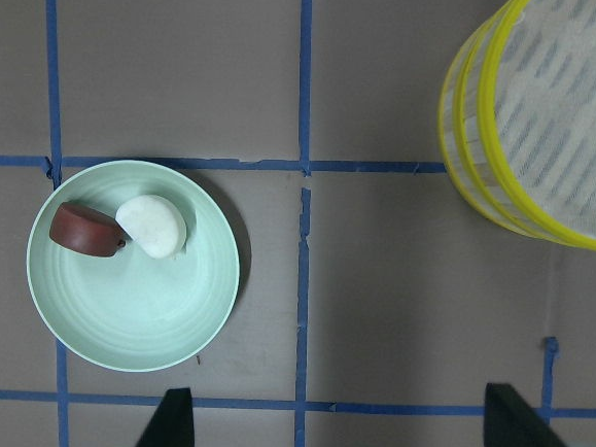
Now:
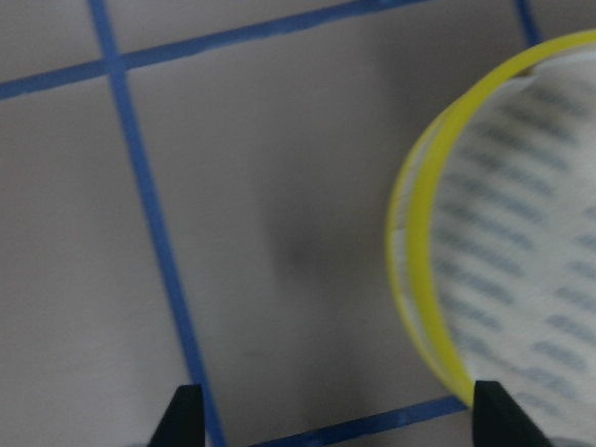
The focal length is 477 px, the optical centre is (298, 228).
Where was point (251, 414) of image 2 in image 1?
[334, 143]
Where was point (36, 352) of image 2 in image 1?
[215, 72]
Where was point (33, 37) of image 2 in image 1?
out of view
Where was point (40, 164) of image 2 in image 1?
out of view
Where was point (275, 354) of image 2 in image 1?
[358, 110]
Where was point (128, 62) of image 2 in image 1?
out of view
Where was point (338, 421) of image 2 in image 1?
[384, 161]
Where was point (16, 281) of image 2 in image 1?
[213, 25]
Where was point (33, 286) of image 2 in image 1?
[222, 30]
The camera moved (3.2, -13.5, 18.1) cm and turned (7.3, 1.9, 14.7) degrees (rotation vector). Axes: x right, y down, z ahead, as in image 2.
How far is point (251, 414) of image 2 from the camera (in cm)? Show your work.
Same point in image 1: (334, 143)
Lens distortion: small
With the camera's turn undone = (334, 143) rotated by (-7.3, -1.9, -14.7) degrees = (303, 200)
Parallax in y = 200 − 414 = -214 px
Pixels from centre = 200 − 228 = -28 px
Depth = (focal length × move down − pixels from centre × move ahead) ÷ parallax = (477 × (-13.5) − (-28) × 18.1) ÷ (-214) = (-6439.5 − (-506.8)) ÷ (-214) = -5932.7 ÷ (-214) = 27.7 cm
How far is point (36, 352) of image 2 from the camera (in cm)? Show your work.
Same point in image 1: (215, 72)
Lens distortion: small
With the camera's turn undone = (215, 72) rotated by (-7.3, -1.9, -14.7) degrees = (173, 163)
Parallax in y = 163 − 352 = -189 px
Pixels from centre = 163 − 228 = -65 px
Depth = (focal length × move down − pixels from centre × move ahead) ÷ parallax = (477 × (-13.5) − (-65) × 18.1) ÷ (-189) = (-6439.5 − (-1176.5)) ÷ (-189) = -5263 ÷ (-189) = 27.8 cm
